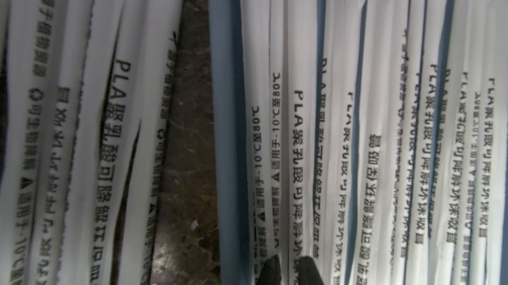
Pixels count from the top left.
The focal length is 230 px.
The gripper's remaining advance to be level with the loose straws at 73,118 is 1.7 cm.
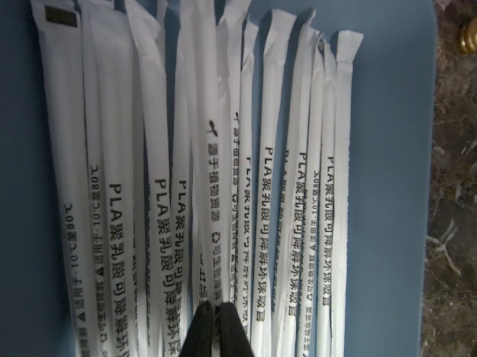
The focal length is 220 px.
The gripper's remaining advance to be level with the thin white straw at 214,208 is 2.3 cm.
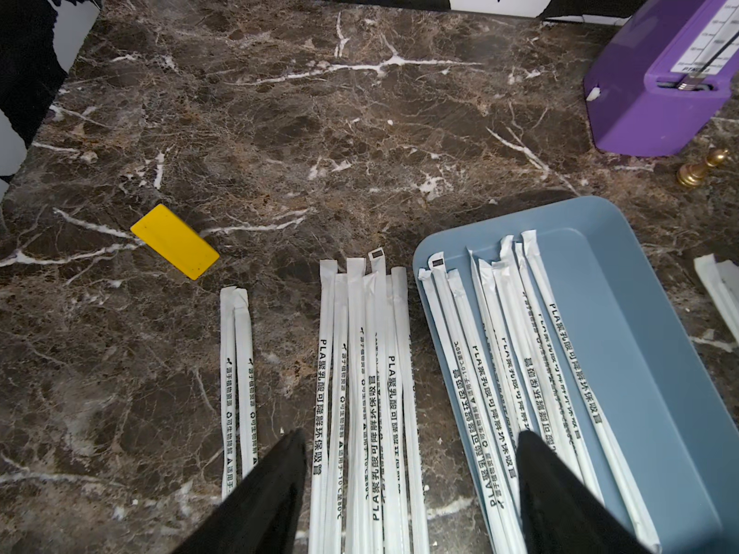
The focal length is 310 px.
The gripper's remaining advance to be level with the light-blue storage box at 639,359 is 13.8 cm.
